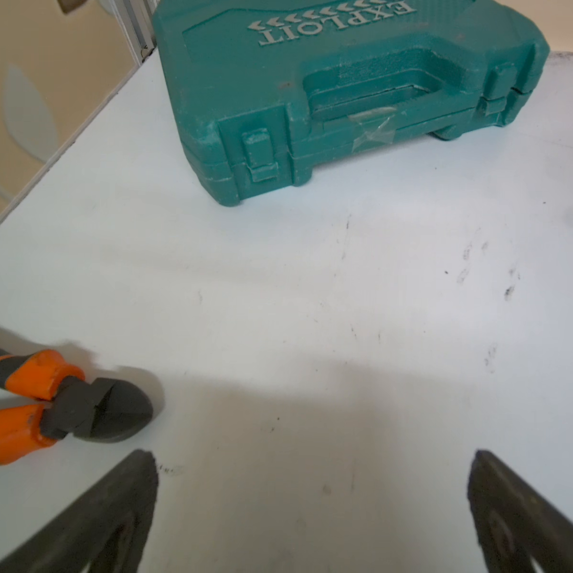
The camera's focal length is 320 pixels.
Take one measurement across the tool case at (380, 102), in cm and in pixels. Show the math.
True size ≈ 23.5 cm
Edges: (171, 102), (524, 102)
Size in the image = 524 - 171 = 353 px
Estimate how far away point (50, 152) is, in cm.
29.3
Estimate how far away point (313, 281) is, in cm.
17.8
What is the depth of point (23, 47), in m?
0.262
